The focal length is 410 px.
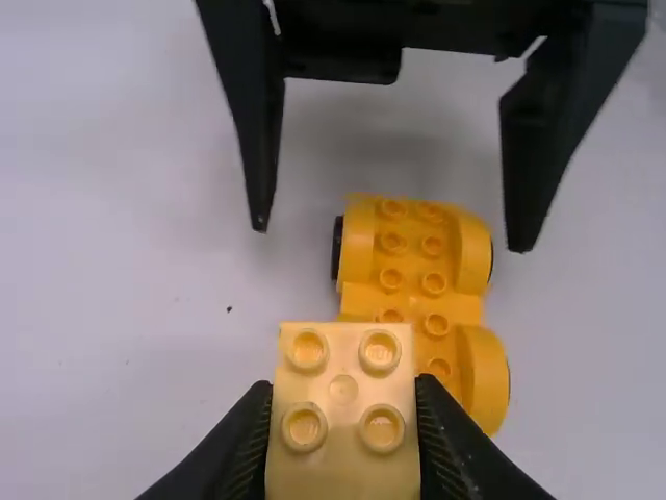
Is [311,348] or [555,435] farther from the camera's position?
[555,435]

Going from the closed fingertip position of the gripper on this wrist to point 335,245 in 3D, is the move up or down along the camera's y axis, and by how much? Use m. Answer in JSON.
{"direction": "up", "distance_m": 0.038}

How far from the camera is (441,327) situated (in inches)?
5.55

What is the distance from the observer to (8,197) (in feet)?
0.59

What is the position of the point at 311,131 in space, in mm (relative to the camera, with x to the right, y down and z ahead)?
(-16, -64, 214)

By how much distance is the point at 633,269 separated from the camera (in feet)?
0.61

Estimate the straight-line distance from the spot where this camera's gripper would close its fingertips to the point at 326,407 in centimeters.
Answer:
1.0

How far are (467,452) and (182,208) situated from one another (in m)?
0.16

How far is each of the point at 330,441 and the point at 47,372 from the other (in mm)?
121

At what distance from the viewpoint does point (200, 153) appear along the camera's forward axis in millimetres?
201

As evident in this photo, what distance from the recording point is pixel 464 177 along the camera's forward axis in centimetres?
20.7

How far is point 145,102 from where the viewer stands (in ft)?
0.71

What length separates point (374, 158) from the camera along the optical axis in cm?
20.8

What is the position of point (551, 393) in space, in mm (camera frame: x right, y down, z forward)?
(80, 54, 155)

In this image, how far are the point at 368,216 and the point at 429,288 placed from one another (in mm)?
35

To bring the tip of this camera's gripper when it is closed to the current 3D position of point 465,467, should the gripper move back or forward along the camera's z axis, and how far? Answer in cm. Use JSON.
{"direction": "back", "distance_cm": 3.8}

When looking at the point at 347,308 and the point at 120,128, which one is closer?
the point at 347,308

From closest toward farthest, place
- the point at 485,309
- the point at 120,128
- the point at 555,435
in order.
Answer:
the point at 555,435 < the point at 485,309 < the point at 120,128

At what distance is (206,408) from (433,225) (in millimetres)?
109

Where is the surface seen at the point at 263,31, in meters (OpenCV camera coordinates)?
(-0.023, -0.067, 0.121)

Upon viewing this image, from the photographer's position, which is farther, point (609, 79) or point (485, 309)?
point (485, 309)

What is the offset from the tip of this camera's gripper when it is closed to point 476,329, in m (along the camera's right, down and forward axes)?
(0.045, -0.009, 0.044)

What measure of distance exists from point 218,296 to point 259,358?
0.03m

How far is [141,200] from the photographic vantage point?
0.18 metres

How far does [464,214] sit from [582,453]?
9.7 cm

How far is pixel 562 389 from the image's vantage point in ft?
0.51

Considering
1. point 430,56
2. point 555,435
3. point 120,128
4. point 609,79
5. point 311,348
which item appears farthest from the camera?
point 430,56
